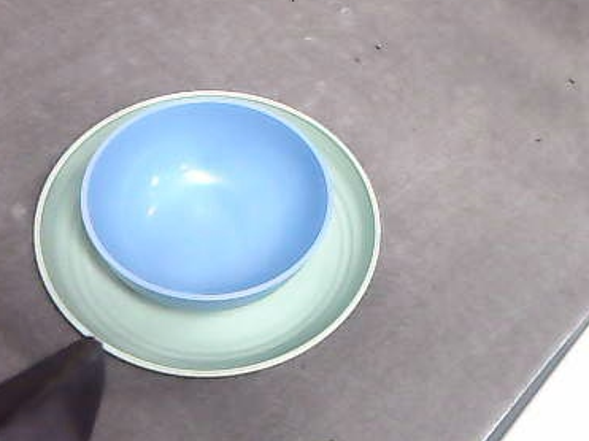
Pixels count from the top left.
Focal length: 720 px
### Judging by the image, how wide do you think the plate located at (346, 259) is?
About 7.9 in

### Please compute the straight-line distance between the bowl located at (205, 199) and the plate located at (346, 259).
About 4.0 in

